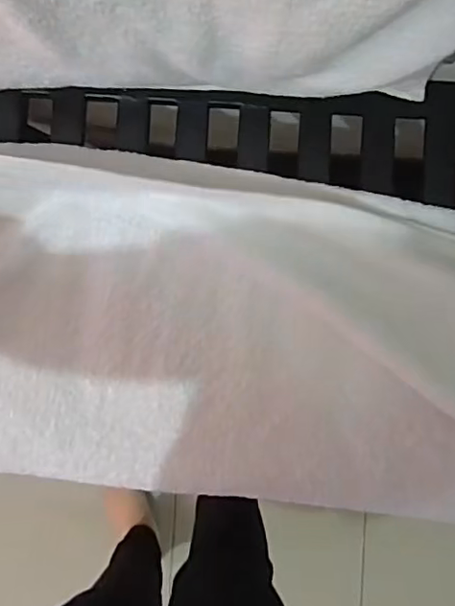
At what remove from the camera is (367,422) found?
1.807ft

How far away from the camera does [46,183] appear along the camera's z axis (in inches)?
20.64

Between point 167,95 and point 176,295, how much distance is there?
0.204m

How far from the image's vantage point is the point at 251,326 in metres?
0.550

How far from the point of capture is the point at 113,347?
1.834 feet

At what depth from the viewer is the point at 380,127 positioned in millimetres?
543

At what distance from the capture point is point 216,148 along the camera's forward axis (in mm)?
560

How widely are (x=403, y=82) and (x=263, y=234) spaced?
197 millimetres

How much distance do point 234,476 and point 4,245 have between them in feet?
1.026

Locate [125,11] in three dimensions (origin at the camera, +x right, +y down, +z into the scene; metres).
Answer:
(-0.061, -0.172, 0.306)

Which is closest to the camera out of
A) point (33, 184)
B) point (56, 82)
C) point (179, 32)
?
point (179, 32)

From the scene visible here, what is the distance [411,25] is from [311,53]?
2.50 inches

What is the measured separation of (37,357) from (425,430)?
0.379 m

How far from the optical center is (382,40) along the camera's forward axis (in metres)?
0.341

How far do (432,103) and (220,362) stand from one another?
340 mm

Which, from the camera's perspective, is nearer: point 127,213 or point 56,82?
point 56,82

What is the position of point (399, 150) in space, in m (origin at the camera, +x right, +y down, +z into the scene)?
(0.178, -0.158, 0.545)

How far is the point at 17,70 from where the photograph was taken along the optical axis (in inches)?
17.10

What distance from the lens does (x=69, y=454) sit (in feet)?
1.834

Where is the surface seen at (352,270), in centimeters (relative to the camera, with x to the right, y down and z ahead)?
(12.0, -3.2, 52.4)

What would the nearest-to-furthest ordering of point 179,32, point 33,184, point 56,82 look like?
point 179,32, point 56,82, point 33,184

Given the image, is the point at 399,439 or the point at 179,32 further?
the point at 399,439

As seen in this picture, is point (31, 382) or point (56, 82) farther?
point (31, 382)
